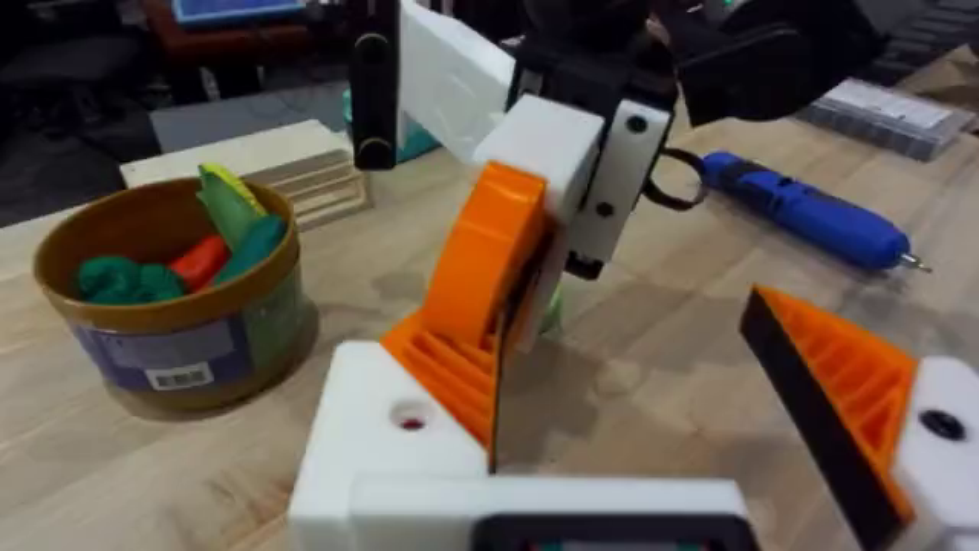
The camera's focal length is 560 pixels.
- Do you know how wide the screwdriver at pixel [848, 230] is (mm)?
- ~45mm
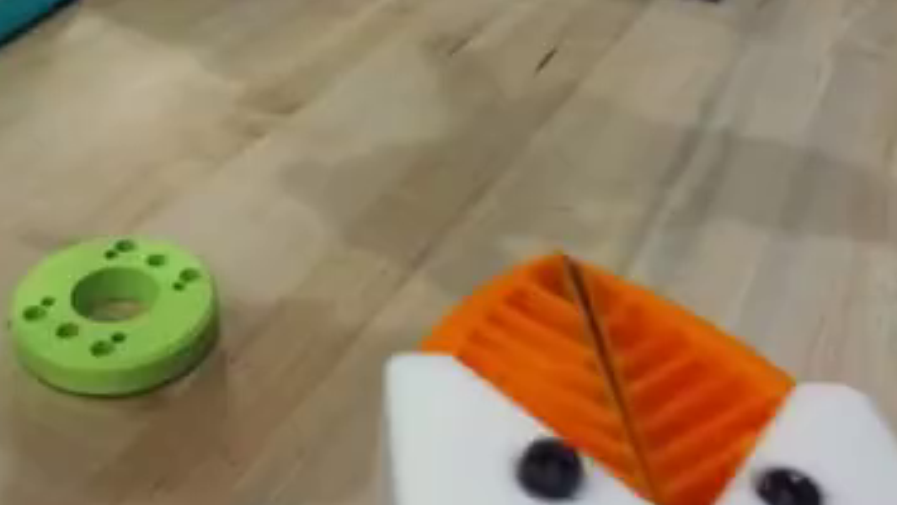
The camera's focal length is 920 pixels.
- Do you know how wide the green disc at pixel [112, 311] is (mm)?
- ~86mm
